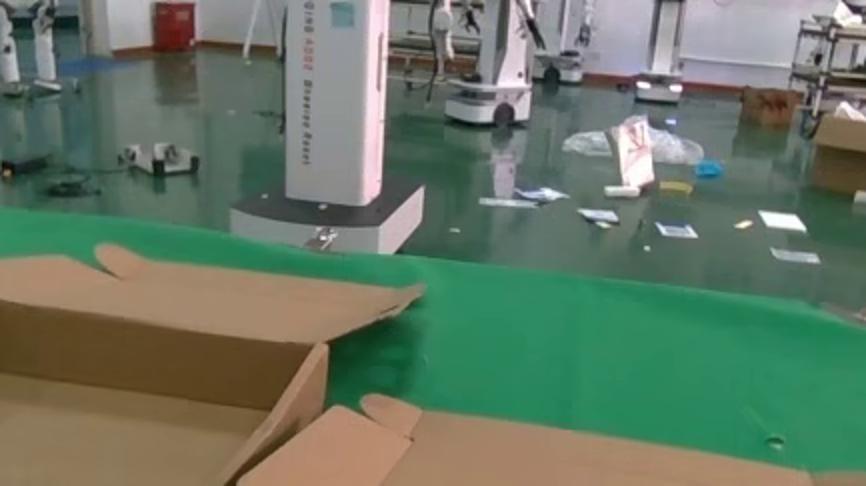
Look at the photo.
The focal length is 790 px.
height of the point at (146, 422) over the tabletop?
0mm
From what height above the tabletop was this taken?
265mm
